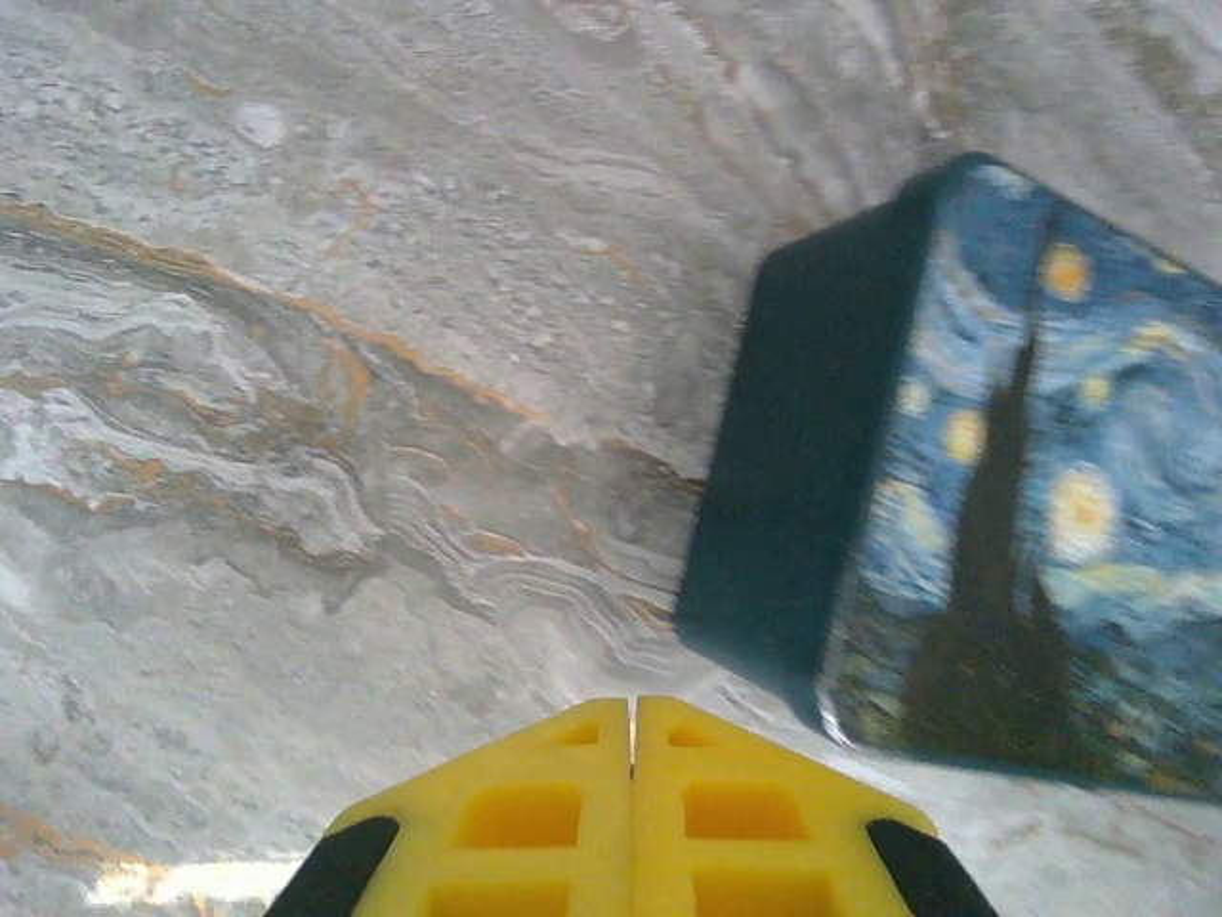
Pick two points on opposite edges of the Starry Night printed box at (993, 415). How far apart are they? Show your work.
Physical size ≈ 12.6 cm
Endpoints: (940, 759), (1030, 182)
Size in the image = sqrt((1030 - 940)^2 + (759 - 182)^2) = 584 px
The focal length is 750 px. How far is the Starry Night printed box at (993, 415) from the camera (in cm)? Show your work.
Depth = focal length * physical size / size in the image = 750 * 12.6 / 584 = 16.2 cm
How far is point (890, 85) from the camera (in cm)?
24.3
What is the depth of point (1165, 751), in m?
0.182
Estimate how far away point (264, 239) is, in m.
0.175
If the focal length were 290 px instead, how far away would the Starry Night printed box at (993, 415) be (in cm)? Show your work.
Depth = focal length * physical size / size in the image = 290 * 12.6 / 584 = 6.3 cm
